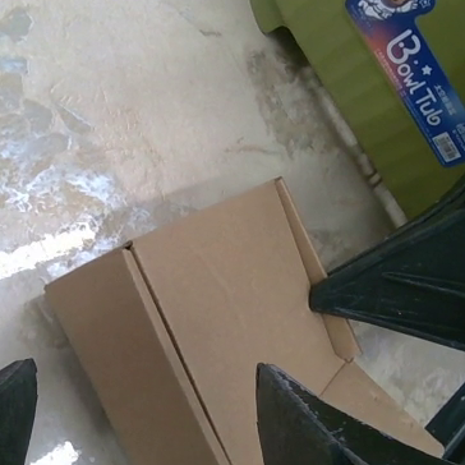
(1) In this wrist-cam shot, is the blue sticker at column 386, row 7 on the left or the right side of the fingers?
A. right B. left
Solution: A
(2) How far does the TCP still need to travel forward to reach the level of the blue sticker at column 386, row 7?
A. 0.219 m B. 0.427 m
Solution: A
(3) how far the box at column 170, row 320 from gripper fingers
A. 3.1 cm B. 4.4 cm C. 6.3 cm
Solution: A
